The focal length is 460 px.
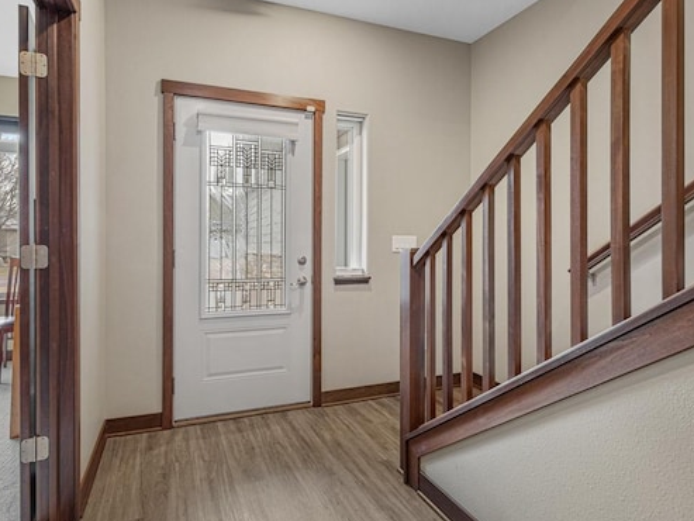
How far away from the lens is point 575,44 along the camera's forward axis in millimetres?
2981

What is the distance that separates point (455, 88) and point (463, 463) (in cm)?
292

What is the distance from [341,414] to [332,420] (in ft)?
0.38

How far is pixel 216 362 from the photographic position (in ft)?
9.69

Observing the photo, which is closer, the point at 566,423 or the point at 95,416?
the point at 566,423

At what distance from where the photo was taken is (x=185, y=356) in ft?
9.39

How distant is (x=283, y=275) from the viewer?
3151mm

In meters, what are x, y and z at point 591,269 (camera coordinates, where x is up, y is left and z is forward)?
(-0.05, -1.41, 2.74)

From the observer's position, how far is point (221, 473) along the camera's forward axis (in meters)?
2.27

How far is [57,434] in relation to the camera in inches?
69.6

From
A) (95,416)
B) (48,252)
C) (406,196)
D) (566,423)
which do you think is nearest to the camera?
(566,423)

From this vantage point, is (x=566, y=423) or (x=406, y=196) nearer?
(x=566, y=423)

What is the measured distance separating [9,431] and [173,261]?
56.3 inches

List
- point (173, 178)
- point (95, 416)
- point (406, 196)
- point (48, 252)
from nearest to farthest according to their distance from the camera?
point (48, 252) < point (95, 416) < point (173, 178) < point (406, 196)

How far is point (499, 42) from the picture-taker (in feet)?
11.6

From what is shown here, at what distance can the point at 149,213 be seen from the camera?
9.03 feet

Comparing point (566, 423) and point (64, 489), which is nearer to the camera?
point (566, 423)

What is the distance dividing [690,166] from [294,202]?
7.15 ft

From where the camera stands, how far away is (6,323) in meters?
3.33

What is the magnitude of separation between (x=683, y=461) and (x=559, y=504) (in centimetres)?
43

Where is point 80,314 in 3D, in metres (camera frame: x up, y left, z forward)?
(-0.24, 1.18, 1.94)

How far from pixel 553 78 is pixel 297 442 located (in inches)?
112

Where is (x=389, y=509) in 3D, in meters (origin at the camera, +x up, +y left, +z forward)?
(-1.10, -0.18, 2.02)
